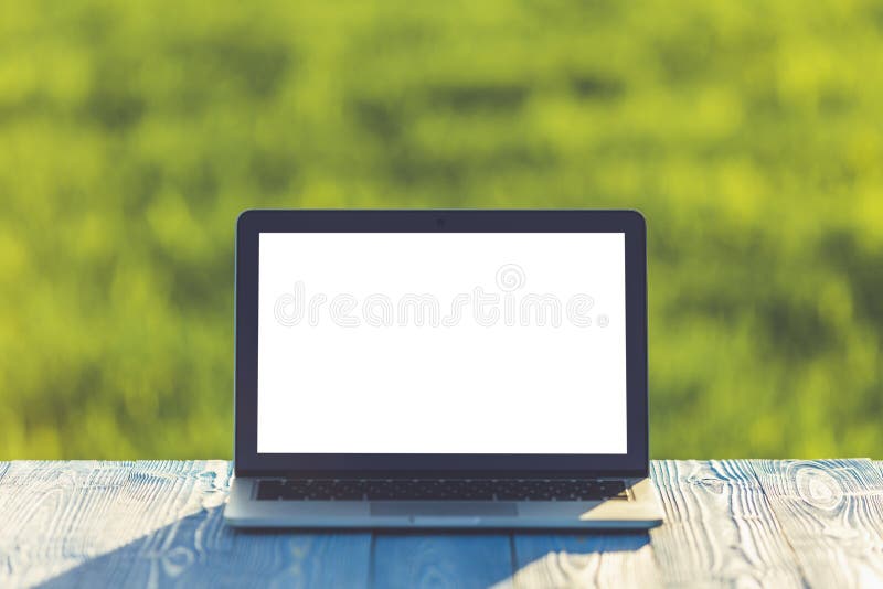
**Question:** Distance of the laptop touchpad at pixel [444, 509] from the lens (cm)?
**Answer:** 102.0 cm from the camera.

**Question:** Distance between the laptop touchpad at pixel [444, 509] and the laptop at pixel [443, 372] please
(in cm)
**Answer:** About 10.8 cm apart.

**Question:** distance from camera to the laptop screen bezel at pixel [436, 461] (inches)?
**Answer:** That's 41.6 in.

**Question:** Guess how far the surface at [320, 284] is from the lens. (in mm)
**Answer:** I'd estimate 1064 mm.

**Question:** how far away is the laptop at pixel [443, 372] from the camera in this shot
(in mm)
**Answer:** About 1067 mm from the camera.

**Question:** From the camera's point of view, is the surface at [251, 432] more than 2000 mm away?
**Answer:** no

